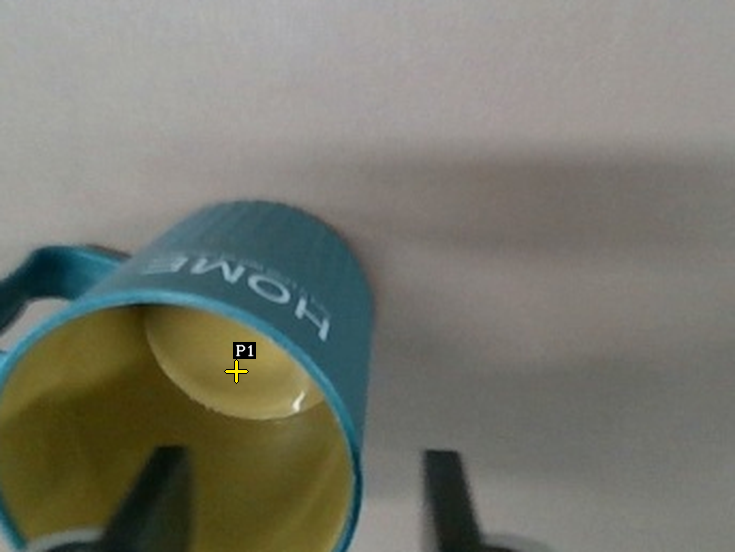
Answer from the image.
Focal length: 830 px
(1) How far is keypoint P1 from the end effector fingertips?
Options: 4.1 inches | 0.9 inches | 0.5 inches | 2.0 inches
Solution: 4.1 inches
